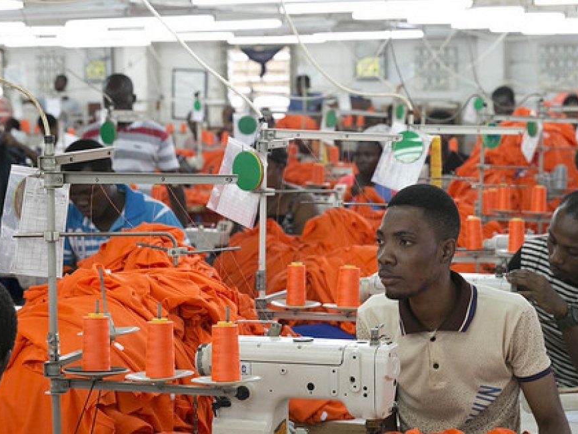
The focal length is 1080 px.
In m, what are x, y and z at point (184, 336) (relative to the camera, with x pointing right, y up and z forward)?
(-0.32, -0.37, 3.35)

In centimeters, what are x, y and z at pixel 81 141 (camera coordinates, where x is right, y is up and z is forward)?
(-93, 34, 485)

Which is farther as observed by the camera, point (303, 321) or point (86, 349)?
point (303, 321)

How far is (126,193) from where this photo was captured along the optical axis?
15.7 ft

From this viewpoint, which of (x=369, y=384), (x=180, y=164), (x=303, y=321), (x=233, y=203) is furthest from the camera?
(x=180, y=164)

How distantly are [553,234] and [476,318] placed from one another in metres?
0.89

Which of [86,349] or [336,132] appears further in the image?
[336,132]

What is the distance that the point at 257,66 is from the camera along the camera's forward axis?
1756cm

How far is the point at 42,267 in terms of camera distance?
265 centimetres

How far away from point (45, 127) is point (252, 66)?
600 inches

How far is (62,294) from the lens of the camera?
337 cm

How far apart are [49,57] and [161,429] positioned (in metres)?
15.6

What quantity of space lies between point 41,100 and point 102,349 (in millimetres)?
11289

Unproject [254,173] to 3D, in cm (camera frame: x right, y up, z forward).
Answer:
(-10, 12, 301)

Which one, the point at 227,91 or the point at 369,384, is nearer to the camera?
the point at 369,384

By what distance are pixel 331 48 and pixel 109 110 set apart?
985 centimetres

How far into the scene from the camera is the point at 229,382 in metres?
2.40

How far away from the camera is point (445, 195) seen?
9.14 feet

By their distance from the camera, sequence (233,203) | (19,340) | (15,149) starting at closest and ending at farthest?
(19,340) < (233,203) < (15,149)

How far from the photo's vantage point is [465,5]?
6367 mm

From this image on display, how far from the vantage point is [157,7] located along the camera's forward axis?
30.6 ft

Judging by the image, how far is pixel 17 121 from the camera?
11.7 metres

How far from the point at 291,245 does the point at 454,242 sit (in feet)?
8.47
